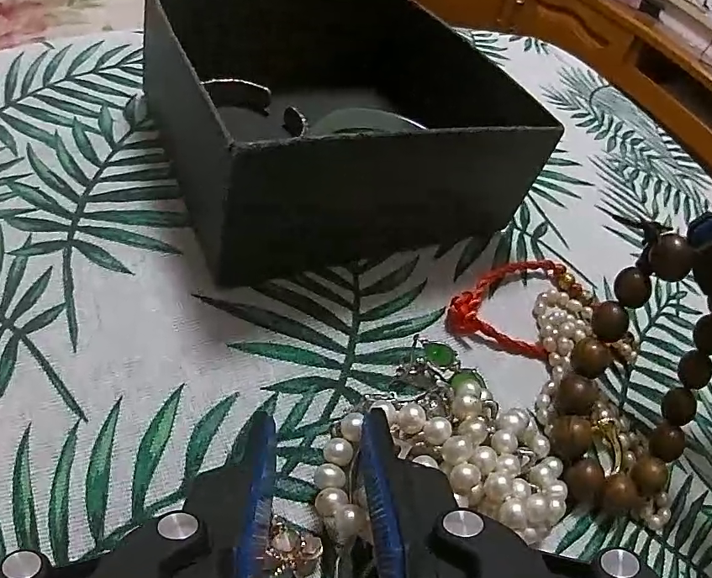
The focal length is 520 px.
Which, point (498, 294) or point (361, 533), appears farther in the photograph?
point (498, 294)

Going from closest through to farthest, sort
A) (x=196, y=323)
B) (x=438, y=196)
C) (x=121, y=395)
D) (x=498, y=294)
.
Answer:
(x=121, y=395) < (x=196, y=323) < (x=438, y=196) < (x=498, y=294)

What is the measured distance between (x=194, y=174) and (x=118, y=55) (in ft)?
0.454

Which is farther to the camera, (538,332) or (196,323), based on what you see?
(538,332)

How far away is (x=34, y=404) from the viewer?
0.119 metres

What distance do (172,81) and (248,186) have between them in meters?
0.063

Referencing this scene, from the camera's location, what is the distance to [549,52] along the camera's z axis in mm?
412

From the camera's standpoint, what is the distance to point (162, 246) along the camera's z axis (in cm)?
16.5

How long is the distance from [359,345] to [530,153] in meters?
0.093

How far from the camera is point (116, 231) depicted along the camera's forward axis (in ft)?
0.537

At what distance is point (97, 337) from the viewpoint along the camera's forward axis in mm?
137

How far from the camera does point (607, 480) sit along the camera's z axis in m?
0.143

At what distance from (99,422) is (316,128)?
0.490 ft

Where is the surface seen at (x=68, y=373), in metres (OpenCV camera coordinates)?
(-0.080, 0.024, 0.128)

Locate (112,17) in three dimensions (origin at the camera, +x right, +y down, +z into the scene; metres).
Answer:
(-0.487, -0.562, 0.866)

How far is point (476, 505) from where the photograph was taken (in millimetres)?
118

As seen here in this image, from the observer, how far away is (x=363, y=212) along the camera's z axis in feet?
0.527

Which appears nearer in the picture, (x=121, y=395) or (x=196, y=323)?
(x=121, y=395)

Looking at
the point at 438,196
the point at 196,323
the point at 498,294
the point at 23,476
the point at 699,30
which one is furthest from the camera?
the point at 699,30

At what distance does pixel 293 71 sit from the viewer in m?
0.238

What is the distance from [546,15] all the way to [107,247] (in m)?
1.455

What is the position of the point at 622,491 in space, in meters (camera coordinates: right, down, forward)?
(0.085, 0.063, 0.139)

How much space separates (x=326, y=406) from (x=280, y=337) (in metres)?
0.026
